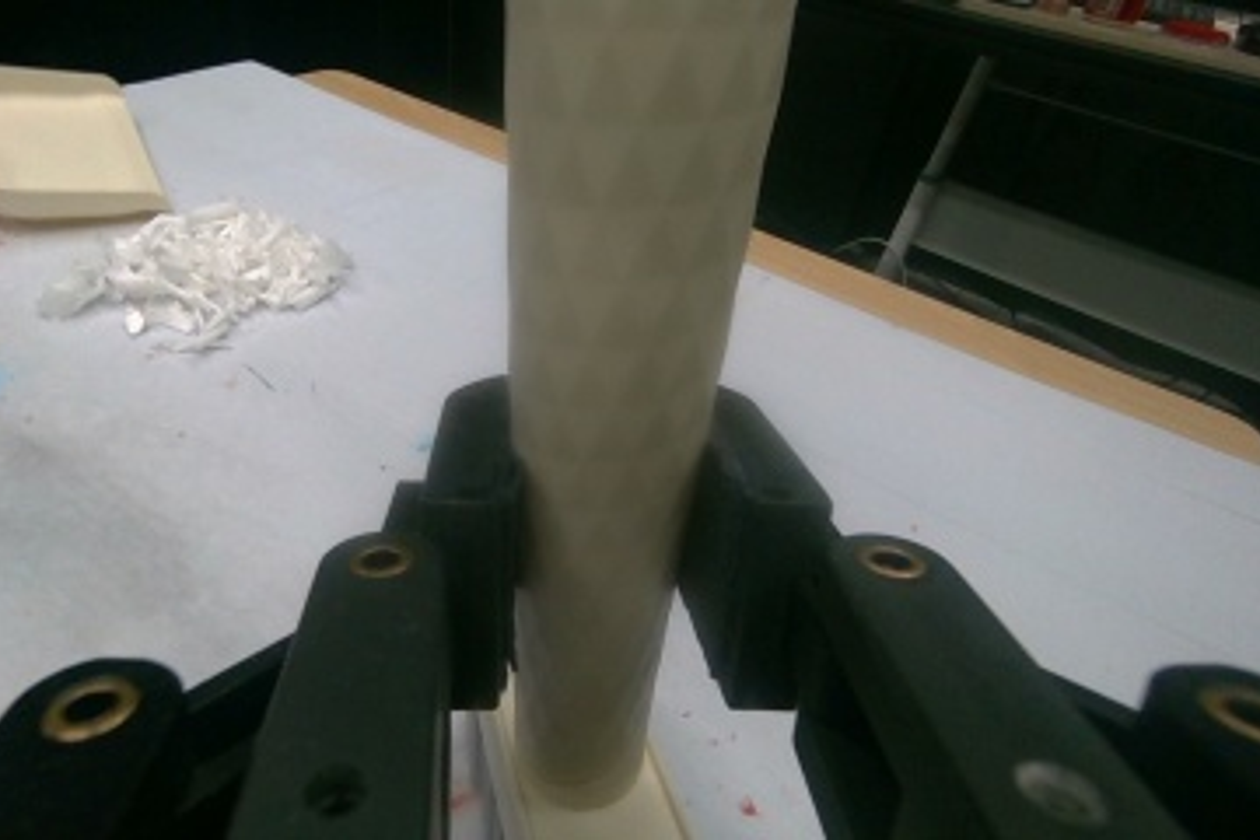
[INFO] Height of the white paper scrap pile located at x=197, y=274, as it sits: 23 mm
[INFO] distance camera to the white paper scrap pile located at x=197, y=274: 376 mm
